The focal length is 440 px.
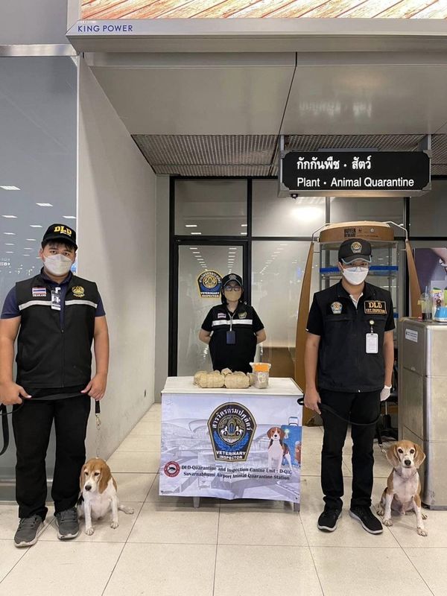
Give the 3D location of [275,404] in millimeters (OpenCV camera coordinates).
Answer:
(340, 698, 2865)

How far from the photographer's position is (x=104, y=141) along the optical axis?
3.70 meters

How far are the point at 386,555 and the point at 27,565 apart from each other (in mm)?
1943

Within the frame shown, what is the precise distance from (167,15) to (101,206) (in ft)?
4.91

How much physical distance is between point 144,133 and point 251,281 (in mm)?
2458

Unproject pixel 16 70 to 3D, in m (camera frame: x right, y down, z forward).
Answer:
(-1.48, -1.63, 3.13)

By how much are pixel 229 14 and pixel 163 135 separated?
1.81m

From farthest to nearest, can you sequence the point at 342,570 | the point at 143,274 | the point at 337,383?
the point at 143,274
the point at 337,383
the point at 342,570

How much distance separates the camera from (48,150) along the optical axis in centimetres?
313

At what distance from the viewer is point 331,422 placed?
9.07 feet

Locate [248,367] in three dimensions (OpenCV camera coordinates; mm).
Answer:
(222, 619, 3871)

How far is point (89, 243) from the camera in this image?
3.35m

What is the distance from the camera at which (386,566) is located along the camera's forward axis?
2.31 meters

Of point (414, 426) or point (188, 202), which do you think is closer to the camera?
point (414, 426)

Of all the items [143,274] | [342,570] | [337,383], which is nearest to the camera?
[342,570]

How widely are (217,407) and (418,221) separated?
4.48 meters

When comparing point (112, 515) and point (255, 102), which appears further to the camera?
point (255, 102)

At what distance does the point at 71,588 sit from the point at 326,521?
149cm

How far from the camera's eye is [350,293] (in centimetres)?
277

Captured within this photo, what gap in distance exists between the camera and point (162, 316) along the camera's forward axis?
240 inches

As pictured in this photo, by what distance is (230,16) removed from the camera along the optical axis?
283cm

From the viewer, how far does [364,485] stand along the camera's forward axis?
9.18 ft
